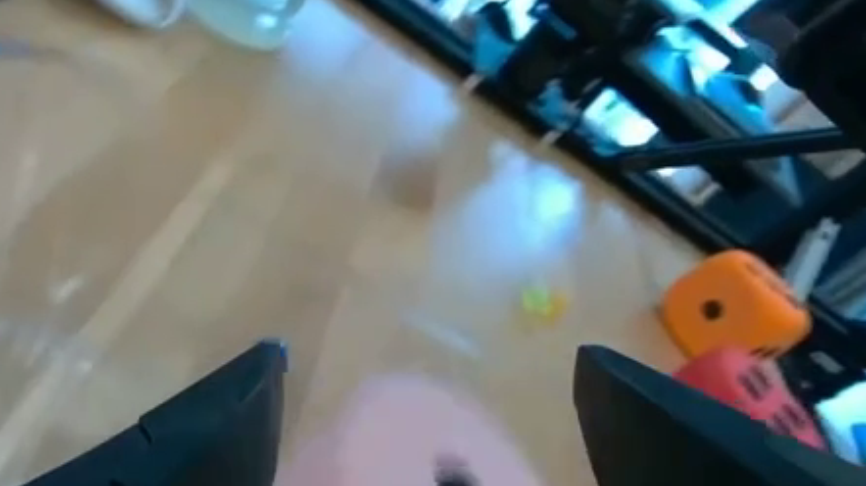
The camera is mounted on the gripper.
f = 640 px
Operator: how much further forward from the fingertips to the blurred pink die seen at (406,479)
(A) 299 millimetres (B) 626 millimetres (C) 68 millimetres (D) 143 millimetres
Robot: D
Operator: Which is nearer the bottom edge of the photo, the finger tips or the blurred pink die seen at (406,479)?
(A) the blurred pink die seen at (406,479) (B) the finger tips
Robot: A
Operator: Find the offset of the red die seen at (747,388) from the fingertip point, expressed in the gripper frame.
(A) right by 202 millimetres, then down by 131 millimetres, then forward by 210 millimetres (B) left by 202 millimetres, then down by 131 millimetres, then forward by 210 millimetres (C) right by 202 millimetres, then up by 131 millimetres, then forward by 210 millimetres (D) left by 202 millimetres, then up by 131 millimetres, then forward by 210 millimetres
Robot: A
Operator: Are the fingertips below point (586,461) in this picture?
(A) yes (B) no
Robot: B
